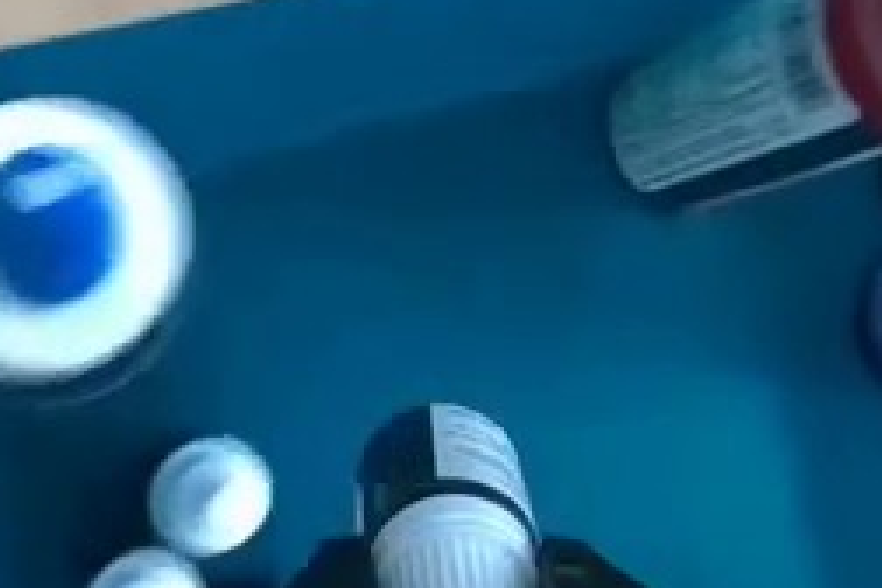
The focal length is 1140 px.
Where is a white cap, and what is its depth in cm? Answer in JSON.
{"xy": [215, 477], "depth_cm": 17.1}
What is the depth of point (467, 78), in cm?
21.9
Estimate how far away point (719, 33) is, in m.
0.201
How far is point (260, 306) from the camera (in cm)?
21.7
